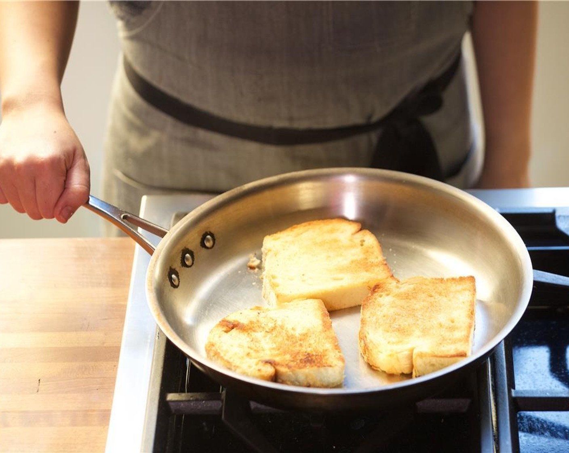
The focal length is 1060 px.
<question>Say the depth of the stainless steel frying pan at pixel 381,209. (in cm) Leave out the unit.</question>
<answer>96.5</answer>
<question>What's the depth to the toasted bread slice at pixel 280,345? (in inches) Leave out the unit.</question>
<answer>31.8</answer>
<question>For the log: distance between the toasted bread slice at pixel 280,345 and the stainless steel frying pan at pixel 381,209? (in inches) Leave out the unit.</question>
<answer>8.3</answer>
